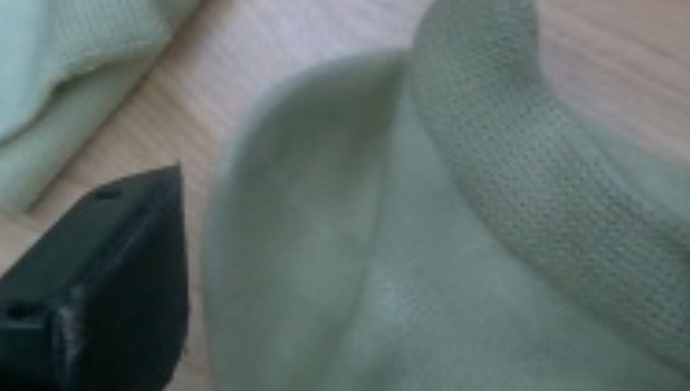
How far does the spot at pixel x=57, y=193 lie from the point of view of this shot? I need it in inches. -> 5.4in
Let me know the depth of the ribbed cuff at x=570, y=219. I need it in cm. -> 9.5cm
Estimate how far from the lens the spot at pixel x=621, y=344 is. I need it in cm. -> 9.7cm
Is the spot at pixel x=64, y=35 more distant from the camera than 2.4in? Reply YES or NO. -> YES
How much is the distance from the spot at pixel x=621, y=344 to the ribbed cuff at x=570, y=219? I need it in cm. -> 1.7cm
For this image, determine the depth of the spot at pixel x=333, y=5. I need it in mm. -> 148mm
